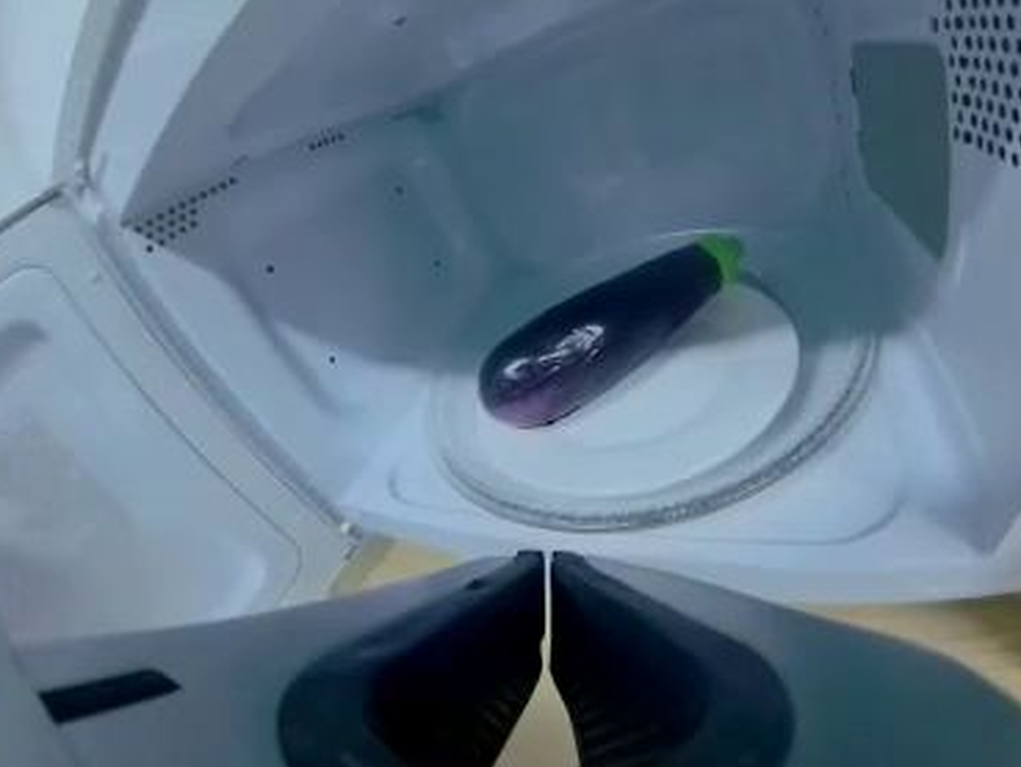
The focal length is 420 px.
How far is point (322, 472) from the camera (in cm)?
21.1
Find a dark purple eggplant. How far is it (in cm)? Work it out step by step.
Location: (610, 333)
Edge pixels: (587, 288), (638, 364)
Size in pixels = √((638 - 587)² + (364 - 288)²) = 92 px
True size ≈ 4.1 cm
Distance = focal length · true size / size in pixels = 420 · 4.1 / 92 = 18.7 cm
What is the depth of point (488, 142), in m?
0.309
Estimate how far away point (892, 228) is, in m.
0.154
